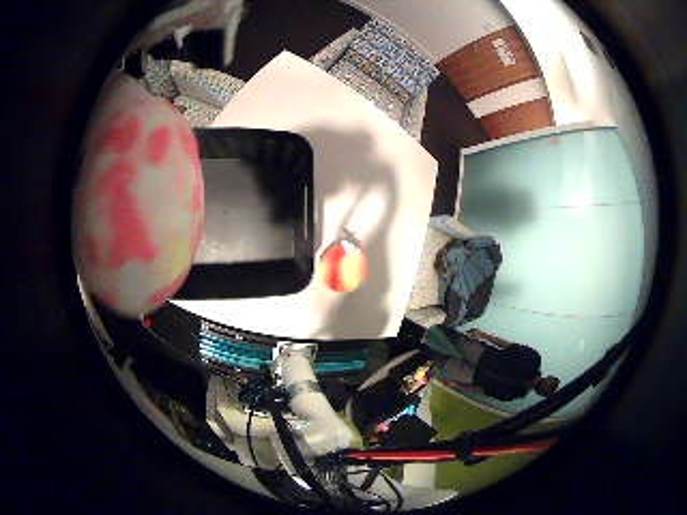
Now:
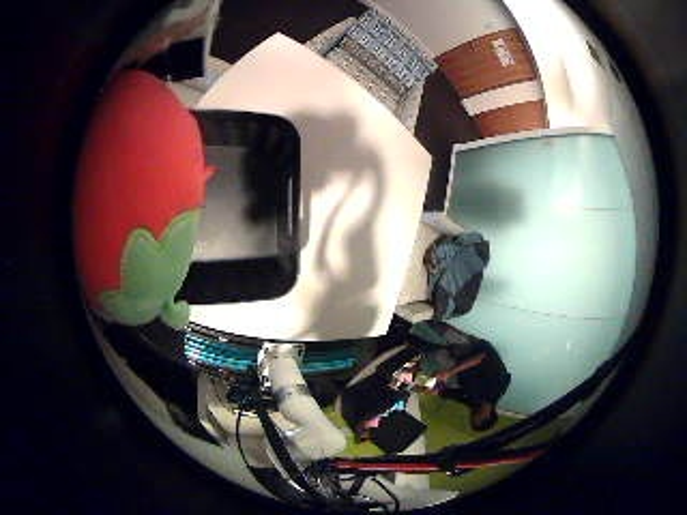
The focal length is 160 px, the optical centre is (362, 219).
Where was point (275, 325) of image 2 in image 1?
[291, 324]
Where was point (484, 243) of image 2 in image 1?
[495, 246]
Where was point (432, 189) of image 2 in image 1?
[442, 194]
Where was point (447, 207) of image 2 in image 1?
[457, 210]
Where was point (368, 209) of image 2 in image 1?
[378, 214]
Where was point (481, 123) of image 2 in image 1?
[488, 125]
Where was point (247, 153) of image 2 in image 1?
[264, 165]
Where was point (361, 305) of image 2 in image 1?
[376, 306]
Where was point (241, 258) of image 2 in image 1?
[259, 260]
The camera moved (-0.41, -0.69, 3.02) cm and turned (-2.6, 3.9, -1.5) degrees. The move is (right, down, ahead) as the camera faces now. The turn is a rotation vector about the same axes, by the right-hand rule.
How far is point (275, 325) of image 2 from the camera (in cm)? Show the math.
In image 1: (291, 324)
Lens distortion: too large to triangulate
Depth ≈ 32.5 cm
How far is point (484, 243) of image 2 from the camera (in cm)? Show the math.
In image 1: (495, 246)
Lens distortion: too large to triangulate
Depth ≈ 122.5 cm
